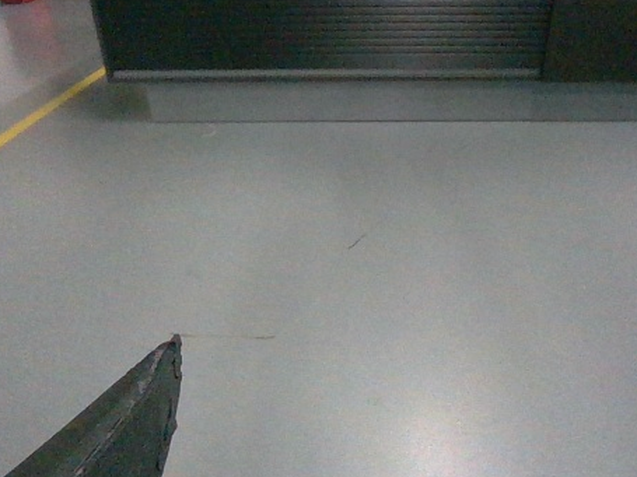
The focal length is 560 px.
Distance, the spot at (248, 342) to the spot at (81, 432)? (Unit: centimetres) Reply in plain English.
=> The segment joining the spot at (248, 342) and the spot at (81, 432) has a length of 90.2cm.
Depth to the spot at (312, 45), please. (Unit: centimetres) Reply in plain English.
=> From the lens, the spot at (312, 45) is about 162.1cm away.
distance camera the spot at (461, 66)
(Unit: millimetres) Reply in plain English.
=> Seen from the camera, the spot at (461, 66) lies at a depth of 1602mm.
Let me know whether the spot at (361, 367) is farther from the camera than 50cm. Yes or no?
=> Yes.
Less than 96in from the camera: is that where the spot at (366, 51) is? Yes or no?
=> Yes.
